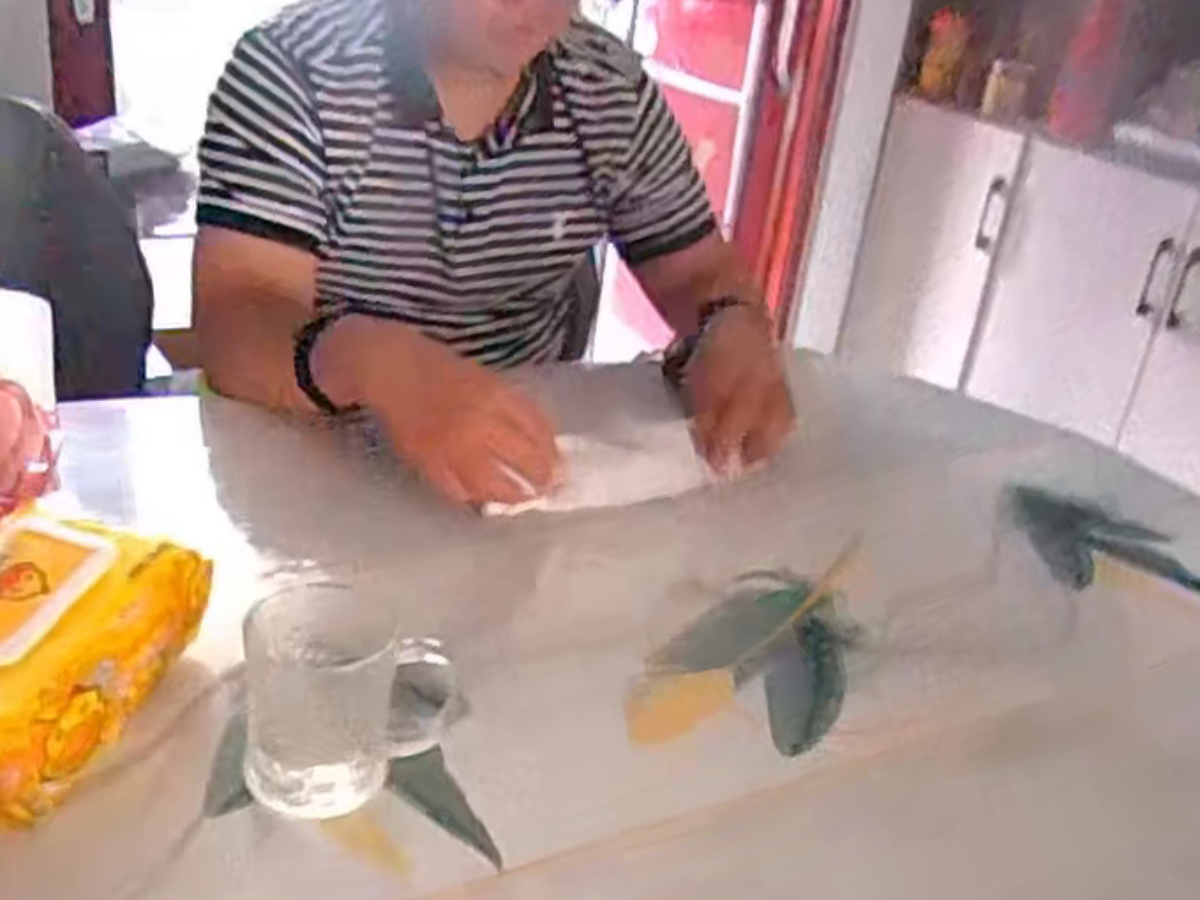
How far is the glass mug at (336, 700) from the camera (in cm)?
59.0
